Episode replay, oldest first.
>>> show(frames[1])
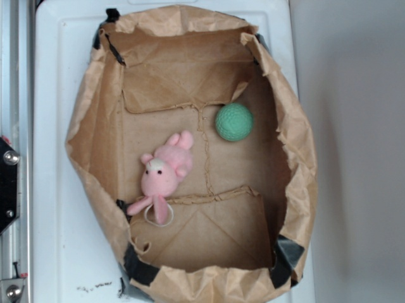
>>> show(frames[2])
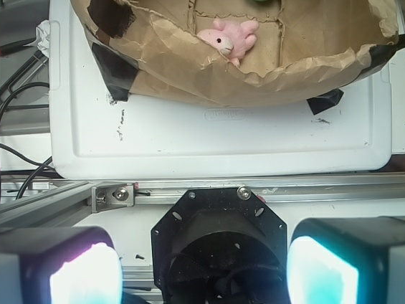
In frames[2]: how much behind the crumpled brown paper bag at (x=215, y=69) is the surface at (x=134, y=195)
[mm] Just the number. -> 126
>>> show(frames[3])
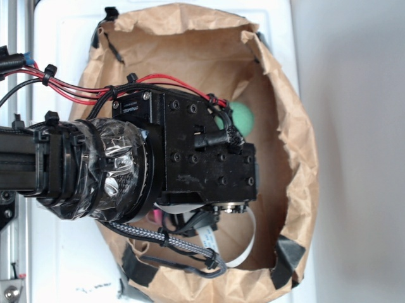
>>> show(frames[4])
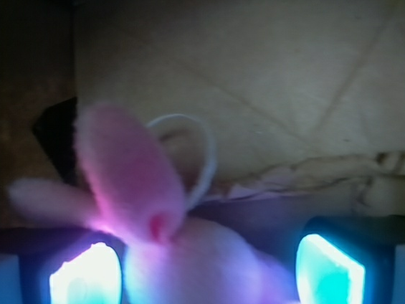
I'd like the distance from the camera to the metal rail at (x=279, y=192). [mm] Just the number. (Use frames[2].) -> 282
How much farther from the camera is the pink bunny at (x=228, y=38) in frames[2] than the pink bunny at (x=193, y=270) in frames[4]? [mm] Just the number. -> 185
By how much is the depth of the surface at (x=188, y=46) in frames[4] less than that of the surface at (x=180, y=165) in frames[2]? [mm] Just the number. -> 199
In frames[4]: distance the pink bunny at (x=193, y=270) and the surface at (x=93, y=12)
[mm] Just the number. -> 94
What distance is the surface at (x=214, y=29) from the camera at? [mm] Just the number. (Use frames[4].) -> 79
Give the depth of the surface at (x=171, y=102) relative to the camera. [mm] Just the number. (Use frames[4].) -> 81
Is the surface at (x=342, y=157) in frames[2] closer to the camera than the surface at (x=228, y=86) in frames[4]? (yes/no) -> no
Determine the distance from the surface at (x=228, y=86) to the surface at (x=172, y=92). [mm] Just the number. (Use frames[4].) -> 19
